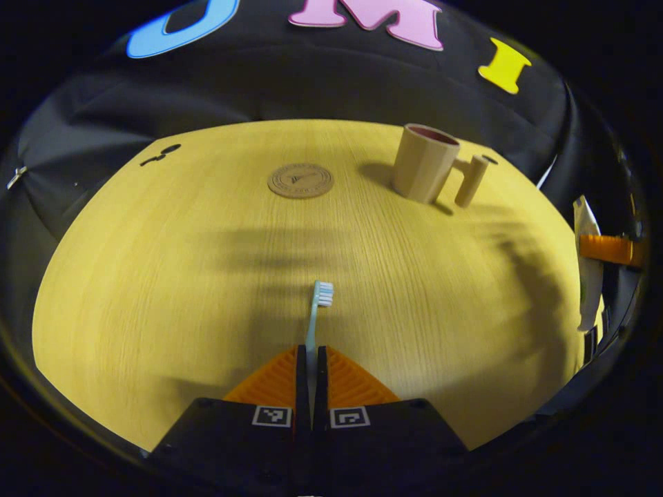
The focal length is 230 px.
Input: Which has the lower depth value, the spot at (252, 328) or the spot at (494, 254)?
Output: spot at (252, 328)
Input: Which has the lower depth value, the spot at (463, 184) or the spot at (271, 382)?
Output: spot at (271, 382)
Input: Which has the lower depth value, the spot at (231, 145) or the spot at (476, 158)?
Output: spot at (476, 158)
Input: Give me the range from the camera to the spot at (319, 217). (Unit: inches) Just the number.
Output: 9.6
